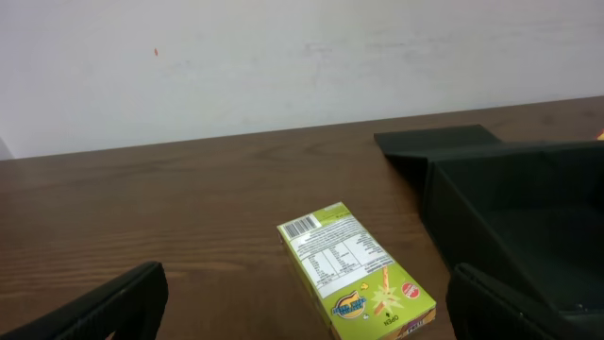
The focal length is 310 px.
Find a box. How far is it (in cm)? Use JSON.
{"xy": [374, 303], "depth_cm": 24.2}
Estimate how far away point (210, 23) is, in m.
0.511
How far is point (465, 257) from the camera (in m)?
0.260
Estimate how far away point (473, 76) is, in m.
0.587
